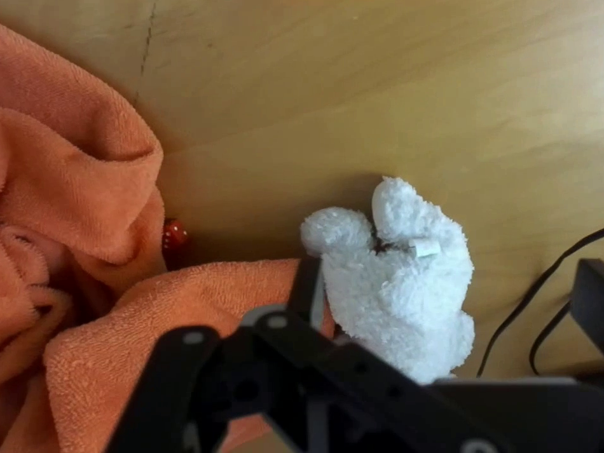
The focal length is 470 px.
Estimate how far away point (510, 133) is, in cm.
29.0
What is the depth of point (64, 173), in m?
0.26
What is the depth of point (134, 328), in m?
0.25
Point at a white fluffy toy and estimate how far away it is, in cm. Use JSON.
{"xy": [395, 286], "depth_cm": 26.0}
